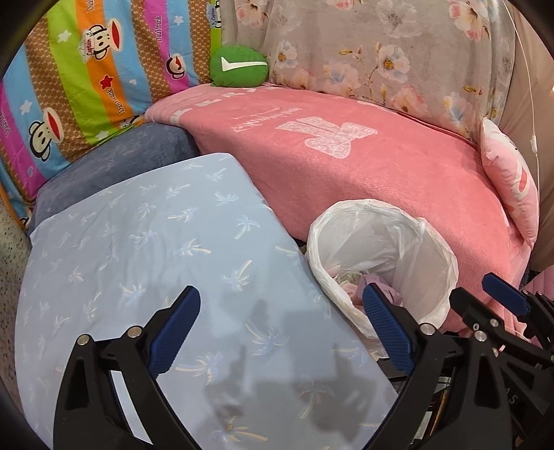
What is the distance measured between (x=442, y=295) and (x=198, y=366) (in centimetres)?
35.3

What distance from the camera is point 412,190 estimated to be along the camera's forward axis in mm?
363

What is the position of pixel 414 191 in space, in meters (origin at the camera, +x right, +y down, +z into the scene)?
(0.263, -0.069, 0.361)

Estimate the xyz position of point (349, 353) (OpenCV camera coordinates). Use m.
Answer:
(0.077, 0.146, 0.204)

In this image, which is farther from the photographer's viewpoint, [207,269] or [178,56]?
[178,56]

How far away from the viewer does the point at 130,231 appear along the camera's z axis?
12.62 inches

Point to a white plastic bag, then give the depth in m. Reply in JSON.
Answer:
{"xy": [433, 242], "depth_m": 0.310}

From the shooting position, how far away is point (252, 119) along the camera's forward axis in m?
0.571

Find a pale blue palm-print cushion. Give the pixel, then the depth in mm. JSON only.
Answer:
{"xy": [145, 249], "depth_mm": 296}

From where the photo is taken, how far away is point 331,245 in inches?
15.58

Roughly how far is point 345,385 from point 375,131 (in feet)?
2.107

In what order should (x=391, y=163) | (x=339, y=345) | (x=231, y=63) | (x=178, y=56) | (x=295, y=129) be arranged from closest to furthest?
(x=339, y=345) < (x=391, y=163) < (x=295, y=129) < (x=178, y=56) < (x=231, y=63)

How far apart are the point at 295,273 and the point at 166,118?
86.6cm

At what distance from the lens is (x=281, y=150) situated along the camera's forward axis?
1.510ft

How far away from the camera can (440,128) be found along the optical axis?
65.8 cm

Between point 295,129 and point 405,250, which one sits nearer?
point 405,250

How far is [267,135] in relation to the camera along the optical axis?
0.492m

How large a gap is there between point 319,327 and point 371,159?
0.378 meters

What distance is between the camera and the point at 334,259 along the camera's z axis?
0.441 meters
